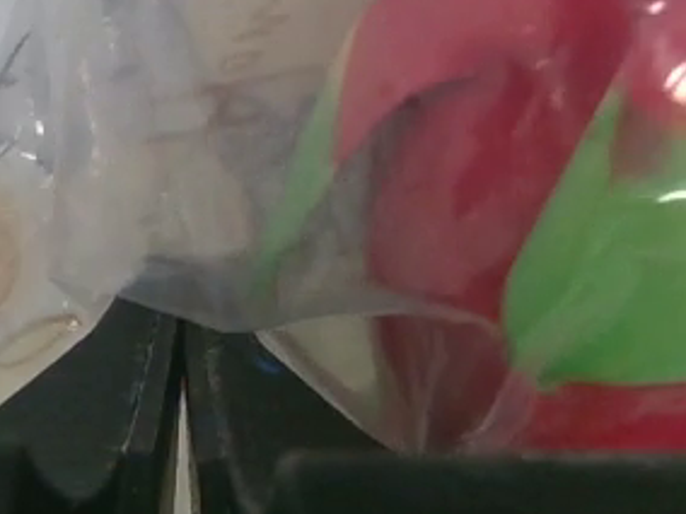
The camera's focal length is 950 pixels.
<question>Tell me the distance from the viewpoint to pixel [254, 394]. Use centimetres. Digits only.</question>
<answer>9.2</answer>
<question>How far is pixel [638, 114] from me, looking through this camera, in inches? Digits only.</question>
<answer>3.7</answer>
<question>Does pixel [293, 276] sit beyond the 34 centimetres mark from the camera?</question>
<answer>no</answer>
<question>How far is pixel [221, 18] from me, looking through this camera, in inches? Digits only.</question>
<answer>5.7</answer>
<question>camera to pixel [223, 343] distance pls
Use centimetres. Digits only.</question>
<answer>10.6</answer>
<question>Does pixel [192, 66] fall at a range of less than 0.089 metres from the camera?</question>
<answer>no</answer>
